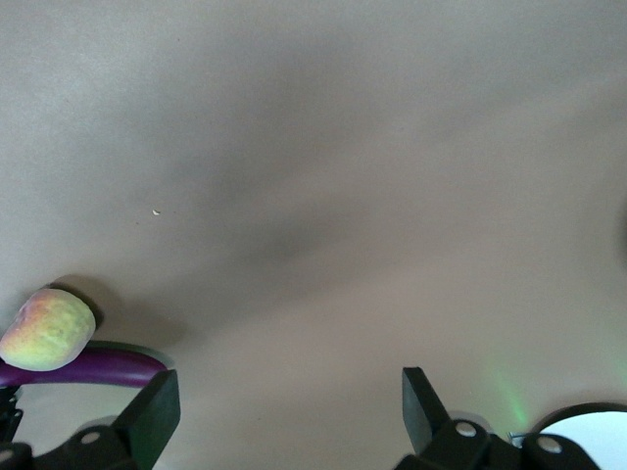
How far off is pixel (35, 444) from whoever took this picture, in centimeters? 59.8 centimeters
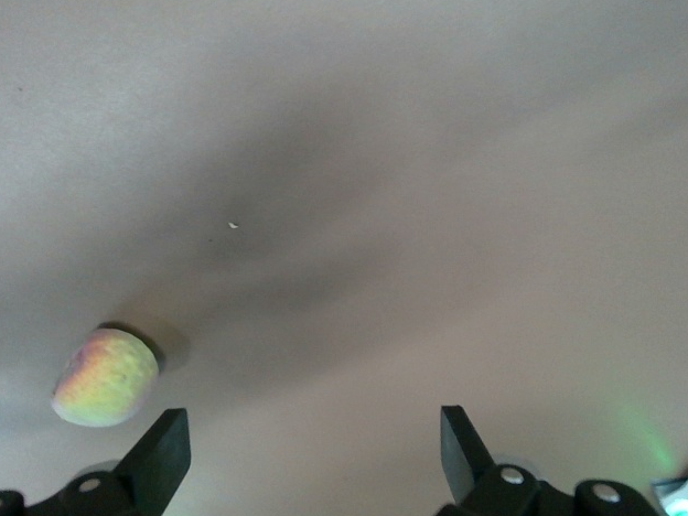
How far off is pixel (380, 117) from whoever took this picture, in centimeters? 26.6 centimeters
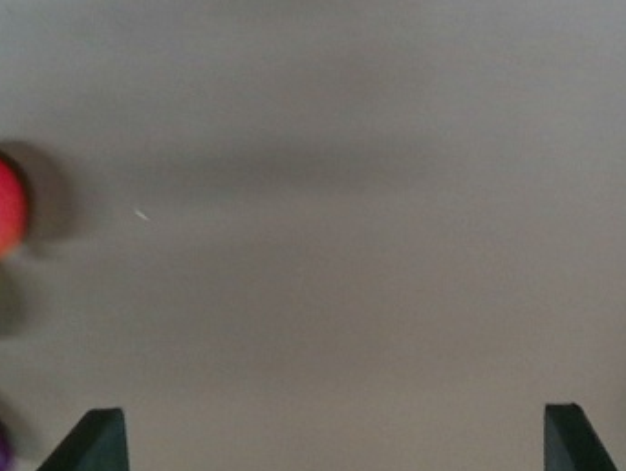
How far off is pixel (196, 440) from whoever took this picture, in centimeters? 57.8 centimeters
